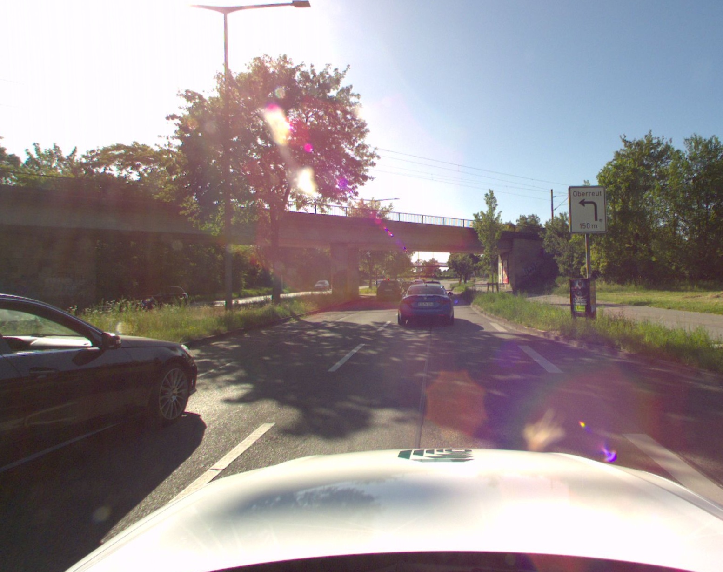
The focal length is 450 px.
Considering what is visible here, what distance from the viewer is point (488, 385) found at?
6316mm

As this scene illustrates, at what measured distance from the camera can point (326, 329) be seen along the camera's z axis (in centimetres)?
1417

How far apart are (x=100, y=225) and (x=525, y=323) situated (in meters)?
24.1

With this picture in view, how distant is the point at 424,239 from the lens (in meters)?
39.8

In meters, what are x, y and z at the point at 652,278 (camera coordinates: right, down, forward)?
(21.99, -0.54, 30.96)

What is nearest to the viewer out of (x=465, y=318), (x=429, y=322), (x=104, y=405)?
(x=104, y=405)

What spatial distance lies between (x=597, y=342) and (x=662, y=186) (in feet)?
116

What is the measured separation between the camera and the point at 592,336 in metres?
9.61

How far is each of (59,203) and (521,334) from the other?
24812 millimetres

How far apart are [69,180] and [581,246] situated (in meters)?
40.9

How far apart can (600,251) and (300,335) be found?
1193 inches

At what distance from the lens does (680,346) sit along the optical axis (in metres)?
7.23

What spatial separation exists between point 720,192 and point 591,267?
11156 mm

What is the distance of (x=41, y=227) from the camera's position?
26596 millimetres

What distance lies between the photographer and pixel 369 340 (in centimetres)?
1138

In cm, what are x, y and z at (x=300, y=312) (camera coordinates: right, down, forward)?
(-236, 110, 1949)

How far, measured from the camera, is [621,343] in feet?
28.1

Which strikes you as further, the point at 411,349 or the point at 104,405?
the point at 411,349

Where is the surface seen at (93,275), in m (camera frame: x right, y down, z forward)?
(-18.17, -0.73, 34.64)

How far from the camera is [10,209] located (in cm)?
2537

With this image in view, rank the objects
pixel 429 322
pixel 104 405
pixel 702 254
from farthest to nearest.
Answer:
pixel 702 254
pixel 429 322
pixel 104 405

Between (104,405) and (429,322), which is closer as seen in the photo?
(104,405)
